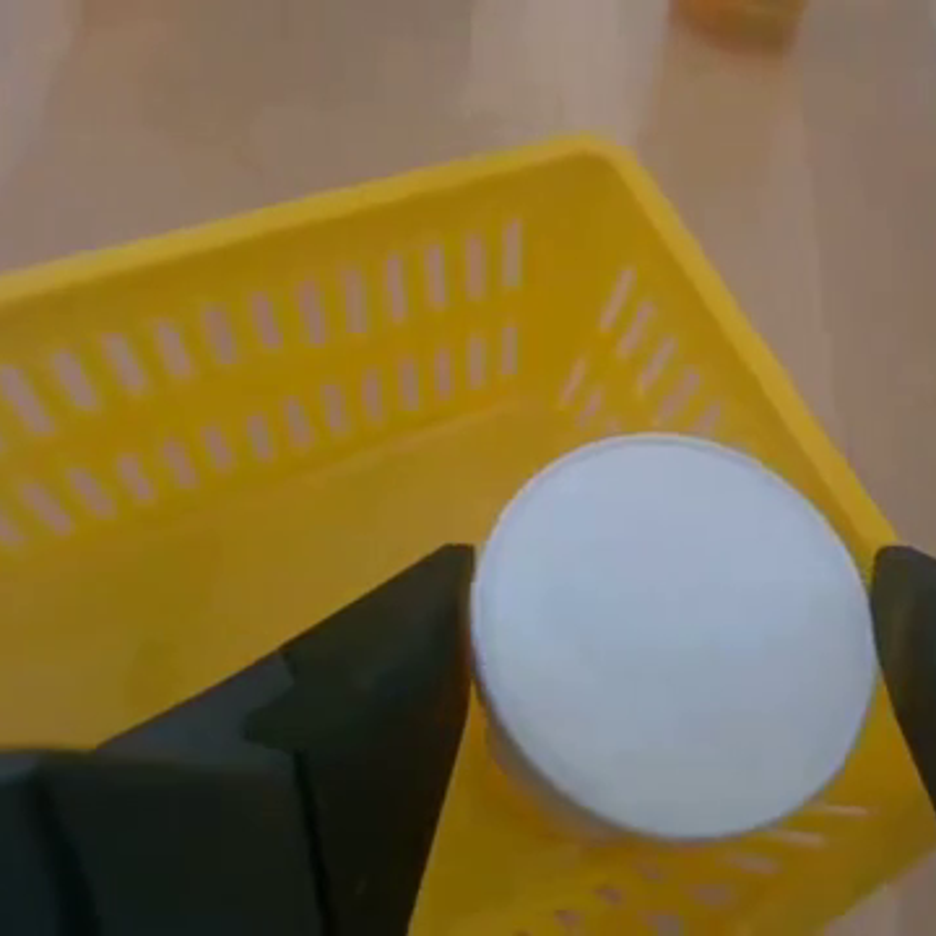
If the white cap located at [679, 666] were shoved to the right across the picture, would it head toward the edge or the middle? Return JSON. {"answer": "the edge"}
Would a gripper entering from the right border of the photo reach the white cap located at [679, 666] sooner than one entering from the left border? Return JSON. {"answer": "yes"}
